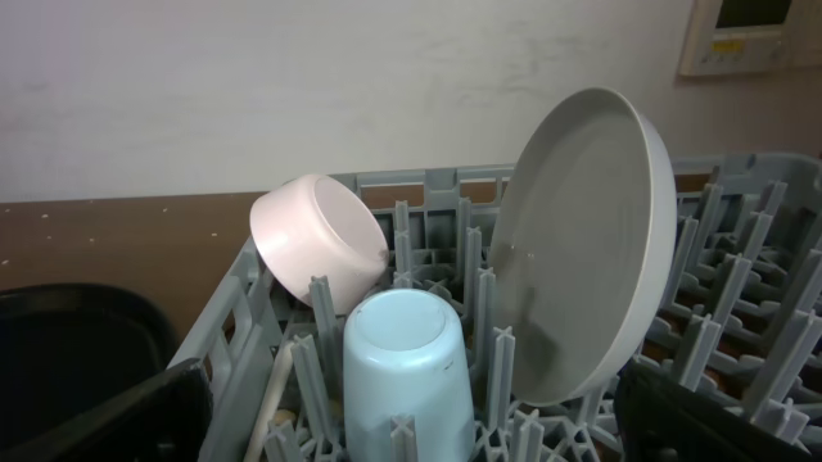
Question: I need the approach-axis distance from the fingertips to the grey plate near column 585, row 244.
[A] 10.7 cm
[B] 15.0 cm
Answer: B

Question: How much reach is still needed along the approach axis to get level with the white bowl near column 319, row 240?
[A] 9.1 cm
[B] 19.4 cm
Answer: B

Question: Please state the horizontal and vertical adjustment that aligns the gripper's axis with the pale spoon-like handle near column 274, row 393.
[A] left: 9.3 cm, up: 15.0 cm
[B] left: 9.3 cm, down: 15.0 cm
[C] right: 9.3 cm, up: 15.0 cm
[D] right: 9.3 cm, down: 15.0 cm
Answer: B

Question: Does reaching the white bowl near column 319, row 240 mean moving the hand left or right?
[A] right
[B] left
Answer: B

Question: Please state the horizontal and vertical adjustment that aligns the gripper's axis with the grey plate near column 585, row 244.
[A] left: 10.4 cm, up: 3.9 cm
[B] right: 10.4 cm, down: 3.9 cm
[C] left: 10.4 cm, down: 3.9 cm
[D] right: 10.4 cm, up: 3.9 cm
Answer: B

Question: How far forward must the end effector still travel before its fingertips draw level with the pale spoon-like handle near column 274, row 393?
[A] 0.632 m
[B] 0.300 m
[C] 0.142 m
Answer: C

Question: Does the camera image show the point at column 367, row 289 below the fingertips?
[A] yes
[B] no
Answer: B

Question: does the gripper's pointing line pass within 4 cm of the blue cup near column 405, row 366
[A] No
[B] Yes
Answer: A

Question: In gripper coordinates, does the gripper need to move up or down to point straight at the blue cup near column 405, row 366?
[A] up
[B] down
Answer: B

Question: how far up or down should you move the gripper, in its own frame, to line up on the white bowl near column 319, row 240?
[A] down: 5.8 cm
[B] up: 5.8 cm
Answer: A

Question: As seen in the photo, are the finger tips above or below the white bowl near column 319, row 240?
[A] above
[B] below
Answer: B

